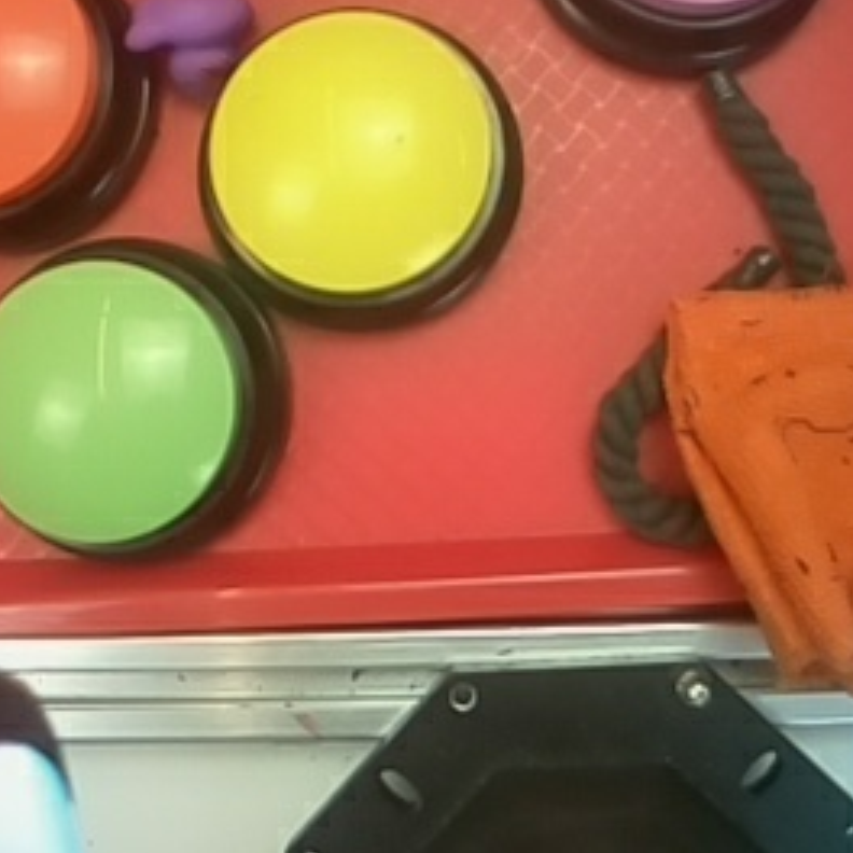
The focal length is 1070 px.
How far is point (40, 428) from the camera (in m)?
0.260
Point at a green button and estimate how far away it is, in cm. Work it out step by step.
Location: (101, 392)
Edge pixels: (36, 531), (163, 276)
Size in pixels = √((163 - 36)² + (531 - 276)²) = 285 px
Actual size ≈ 7.1 cm
Depth = focal length × actual size / size in pixels = 1070 × 7.1 / 285 = 26.7 cm
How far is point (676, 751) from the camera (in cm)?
27.1
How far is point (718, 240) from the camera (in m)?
0.296
